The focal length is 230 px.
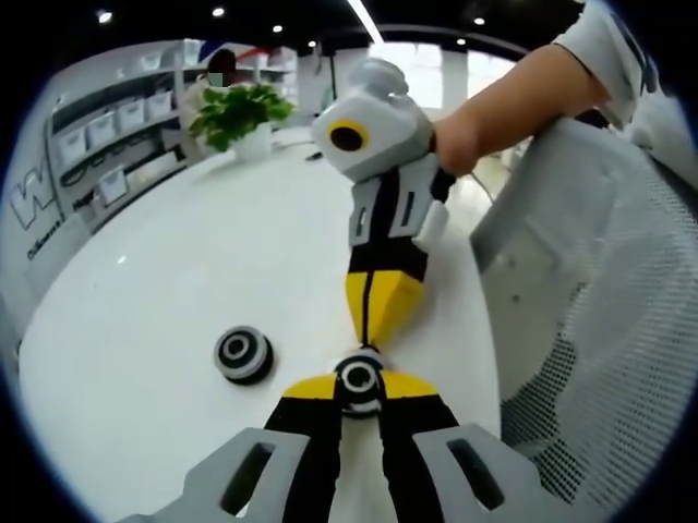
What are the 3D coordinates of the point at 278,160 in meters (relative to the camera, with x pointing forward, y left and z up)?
(0.631, 0.232, 0.328)

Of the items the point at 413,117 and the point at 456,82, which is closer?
the point at 413,117

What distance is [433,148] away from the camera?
0.513 ft

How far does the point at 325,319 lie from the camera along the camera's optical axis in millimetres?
178

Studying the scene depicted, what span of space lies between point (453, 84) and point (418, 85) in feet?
2.047

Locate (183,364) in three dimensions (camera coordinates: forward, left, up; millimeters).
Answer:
(141, 141, -81)

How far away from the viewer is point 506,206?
21.5 cm

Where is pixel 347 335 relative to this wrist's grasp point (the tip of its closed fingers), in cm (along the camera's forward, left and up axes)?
(5.1, 0.9, 0.9)

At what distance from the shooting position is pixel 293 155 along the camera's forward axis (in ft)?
2.185

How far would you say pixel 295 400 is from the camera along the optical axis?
0.252 feet

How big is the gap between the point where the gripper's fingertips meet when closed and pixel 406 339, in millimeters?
57

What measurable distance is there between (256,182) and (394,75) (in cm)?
44.1

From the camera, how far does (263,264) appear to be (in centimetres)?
23.7

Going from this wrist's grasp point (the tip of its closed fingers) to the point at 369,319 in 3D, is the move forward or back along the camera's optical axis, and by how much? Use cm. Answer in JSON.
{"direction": "forward", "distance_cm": 2.3}

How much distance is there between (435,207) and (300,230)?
0.635ft

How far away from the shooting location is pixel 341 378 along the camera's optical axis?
123mm

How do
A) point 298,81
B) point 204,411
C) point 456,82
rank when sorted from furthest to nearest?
point 298,81
point 456,82
point 204,411

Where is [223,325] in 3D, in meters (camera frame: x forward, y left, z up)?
(0.175, 0.114, -0.050)

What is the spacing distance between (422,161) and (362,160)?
43 millimetres

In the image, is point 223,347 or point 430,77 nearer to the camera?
point 223,347

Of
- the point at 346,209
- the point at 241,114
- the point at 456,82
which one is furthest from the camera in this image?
the point at 456,82

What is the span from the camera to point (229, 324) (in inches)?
6.92

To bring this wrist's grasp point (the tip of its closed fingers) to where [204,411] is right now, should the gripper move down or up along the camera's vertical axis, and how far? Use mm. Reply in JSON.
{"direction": "down", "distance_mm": 43}

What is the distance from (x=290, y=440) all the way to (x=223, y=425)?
0.341 feet

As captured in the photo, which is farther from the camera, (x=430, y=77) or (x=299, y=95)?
(x=299, y=95)

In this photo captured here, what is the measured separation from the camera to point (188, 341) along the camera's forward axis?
0.159 m

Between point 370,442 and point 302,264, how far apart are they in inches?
6.93
